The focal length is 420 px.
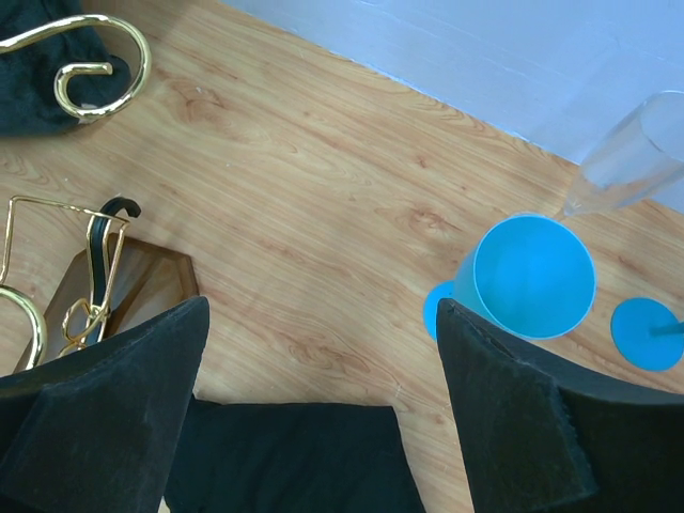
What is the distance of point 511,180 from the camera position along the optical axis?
479mm

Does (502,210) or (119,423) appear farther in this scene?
(502,210)

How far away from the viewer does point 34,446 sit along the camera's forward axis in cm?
6.4

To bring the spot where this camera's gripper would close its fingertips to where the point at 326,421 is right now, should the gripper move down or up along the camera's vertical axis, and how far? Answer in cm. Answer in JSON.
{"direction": "down", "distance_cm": 12.3}

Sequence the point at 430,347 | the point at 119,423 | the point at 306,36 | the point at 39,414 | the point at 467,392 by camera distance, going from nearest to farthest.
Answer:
1. the point at 39,414
2. the point at 119,423
3. the point at 467,392
4. the point at 430,347
5. the point at 306,36

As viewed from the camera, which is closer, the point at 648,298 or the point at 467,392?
the point at 467,392

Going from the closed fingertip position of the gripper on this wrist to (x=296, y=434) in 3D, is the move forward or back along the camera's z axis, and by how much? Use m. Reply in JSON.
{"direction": "forward", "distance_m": 0.198}

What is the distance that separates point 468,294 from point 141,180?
380mm

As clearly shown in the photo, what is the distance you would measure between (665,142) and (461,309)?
8.96 inches

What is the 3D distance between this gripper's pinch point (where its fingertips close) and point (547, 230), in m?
0.212

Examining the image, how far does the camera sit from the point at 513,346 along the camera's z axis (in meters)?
0.097

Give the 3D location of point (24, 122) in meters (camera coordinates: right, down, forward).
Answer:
(-0.328, -0.137, 0.428)

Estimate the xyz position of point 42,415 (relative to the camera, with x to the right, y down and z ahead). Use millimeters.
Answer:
(-48, 26, 66)

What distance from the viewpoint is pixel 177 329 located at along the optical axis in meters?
0.122

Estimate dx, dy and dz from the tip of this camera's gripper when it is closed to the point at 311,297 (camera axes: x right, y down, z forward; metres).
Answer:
(-0.022, 0.026, 0.282)

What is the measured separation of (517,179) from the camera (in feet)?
1.572

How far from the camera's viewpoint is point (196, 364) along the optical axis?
137 millimetres

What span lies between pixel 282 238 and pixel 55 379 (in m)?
0.377

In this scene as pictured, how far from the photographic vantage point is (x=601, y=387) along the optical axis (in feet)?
0.234

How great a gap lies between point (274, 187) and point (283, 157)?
0.040m

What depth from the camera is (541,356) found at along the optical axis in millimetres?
92

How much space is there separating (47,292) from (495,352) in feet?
1.554

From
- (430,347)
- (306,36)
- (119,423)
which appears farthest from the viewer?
(306,36)

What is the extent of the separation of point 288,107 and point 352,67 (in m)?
0.099

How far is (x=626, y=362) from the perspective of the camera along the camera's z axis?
0.418 m

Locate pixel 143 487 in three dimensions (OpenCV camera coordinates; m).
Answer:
(-0.048, 0.057, 0.101)

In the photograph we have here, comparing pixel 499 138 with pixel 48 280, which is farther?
pixel 499 138
